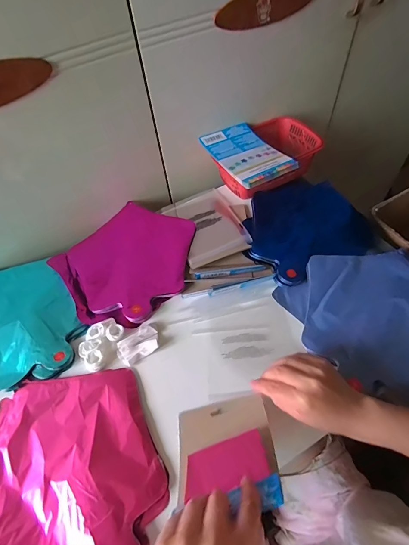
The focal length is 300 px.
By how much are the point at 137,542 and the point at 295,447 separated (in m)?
0.26

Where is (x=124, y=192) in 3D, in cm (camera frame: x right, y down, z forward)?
(-18.8, -18.9, 70.8)

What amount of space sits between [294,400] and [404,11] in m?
1.24

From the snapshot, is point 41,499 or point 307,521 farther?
point 307,521

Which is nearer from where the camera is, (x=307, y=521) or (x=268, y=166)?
(x=307, y=521)

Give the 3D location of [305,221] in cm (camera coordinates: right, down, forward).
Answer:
(19.2, -9.7, 57.6)

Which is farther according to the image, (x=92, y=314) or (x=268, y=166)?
(x=268, y=166)

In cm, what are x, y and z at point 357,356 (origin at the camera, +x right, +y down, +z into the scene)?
(22.0, 12.1, 43.4)

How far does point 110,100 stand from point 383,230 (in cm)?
63.6

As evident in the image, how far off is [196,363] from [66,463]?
0.666 ft

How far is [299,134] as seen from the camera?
0.68 metres

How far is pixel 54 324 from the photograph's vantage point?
494 mm

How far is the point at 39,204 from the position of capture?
0.64 m

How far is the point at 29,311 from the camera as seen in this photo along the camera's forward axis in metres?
0.51

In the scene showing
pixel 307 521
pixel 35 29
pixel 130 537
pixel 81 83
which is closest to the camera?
pixel 130 537

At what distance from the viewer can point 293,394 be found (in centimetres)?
33.4

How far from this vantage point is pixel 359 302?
47.8 centimetres

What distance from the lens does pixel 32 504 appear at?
35.7cm

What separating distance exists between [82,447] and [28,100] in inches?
24.87

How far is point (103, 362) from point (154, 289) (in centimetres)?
13.9

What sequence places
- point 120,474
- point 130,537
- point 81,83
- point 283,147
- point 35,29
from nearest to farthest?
point 130,537 → point 120,474 → point 81,83 → point 283,147 → point 35,29

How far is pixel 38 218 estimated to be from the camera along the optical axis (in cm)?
64.2

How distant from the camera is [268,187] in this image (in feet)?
2.09
